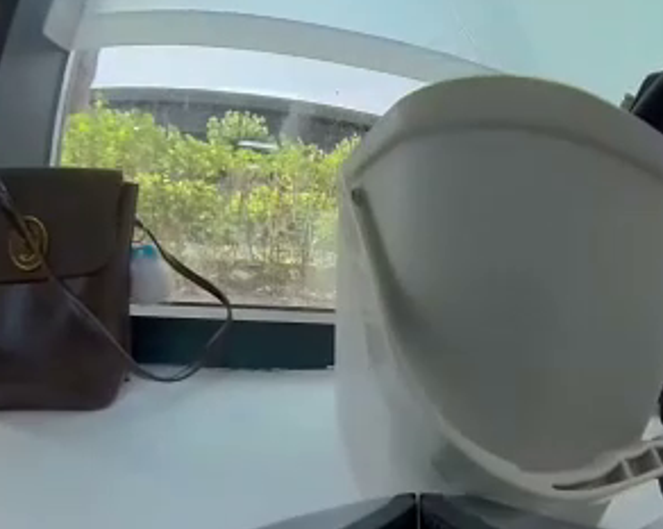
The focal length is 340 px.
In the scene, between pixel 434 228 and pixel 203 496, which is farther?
pixel 203 496

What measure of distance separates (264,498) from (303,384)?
0.513 ft

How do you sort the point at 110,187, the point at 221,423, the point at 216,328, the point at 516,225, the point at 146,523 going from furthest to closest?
1. the point at 216,328
2. the point at 110,187
3. the point at 221,423
4. the point at 146,523
5. the point at 516,225

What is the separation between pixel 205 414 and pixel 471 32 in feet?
1.829

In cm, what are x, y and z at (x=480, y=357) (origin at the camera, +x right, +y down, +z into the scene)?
(4.2, 2.6, 9.0)

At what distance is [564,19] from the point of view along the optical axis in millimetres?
438

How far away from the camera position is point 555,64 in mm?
443

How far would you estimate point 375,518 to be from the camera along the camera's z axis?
3.10 inches

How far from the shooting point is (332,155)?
44.8cm

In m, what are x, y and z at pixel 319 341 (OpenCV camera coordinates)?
(-0.015, 0.081, 0.362)

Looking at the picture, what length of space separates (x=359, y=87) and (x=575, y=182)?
0.408m

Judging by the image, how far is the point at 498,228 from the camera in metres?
0.087

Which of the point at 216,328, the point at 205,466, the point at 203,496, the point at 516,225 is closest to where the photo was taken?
the point at 516,225

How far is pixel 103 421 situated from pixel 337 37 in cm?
46.5

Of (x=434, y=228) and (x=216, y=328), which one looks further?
(x=216, y=328)

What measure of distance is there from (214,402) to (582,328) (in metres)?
0.283

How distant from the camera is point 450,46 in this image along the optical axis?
42.3 centimetres

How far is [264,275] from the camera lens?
0.454m

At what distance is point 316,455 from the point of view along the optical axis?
0.712 ft

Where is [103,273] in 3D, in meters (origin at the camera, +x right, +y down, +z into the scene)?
(-0.183, 0.002, 0.263)

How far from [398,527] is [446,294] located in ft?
0.234

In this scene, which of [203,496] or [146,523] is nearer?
[146,523]

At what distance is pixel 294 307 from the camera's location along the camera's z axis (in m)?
0.436
